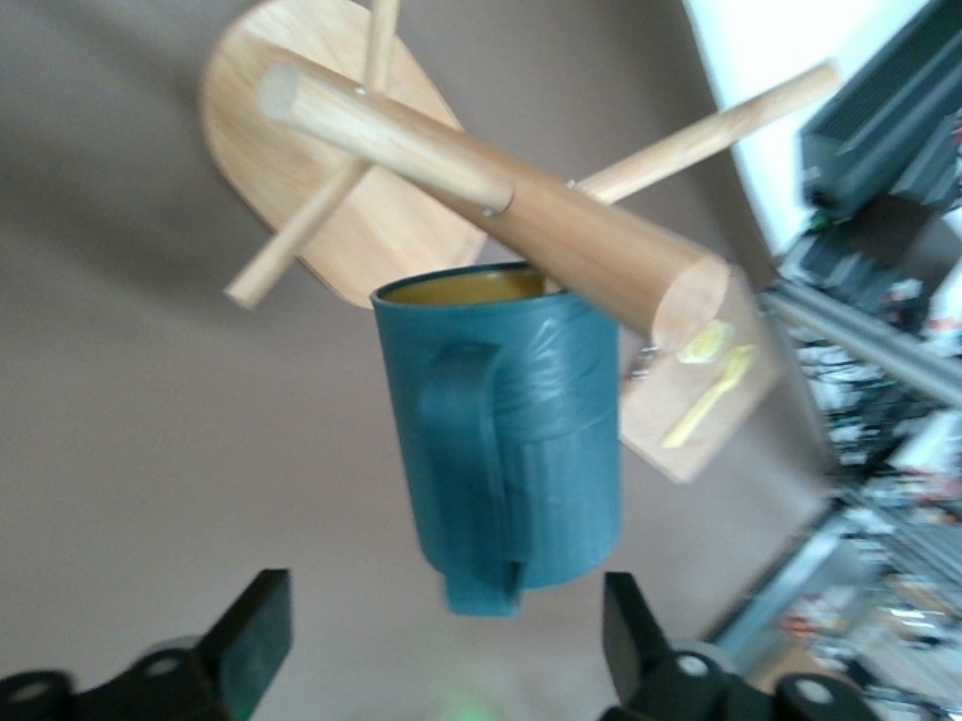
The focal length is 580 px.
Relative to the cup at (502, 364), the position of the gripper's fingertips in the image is lower.
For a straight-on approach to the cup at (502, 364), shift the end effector 15mm to the right and 63mm up.
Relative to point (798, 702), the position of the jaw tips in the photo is higher.
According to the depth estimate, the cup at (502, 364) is 158mm from the camera.
